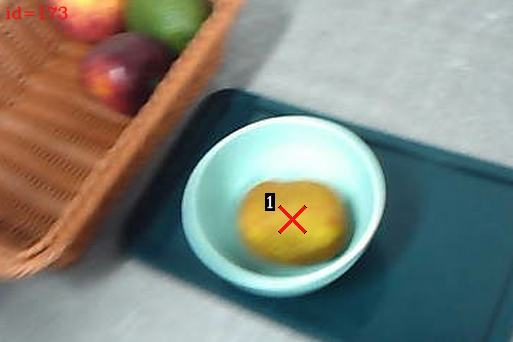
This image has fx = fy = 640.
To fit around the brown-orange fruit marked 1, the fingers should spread 72 mm.
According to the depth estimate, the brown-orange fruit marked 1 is 396 mm from the camera.
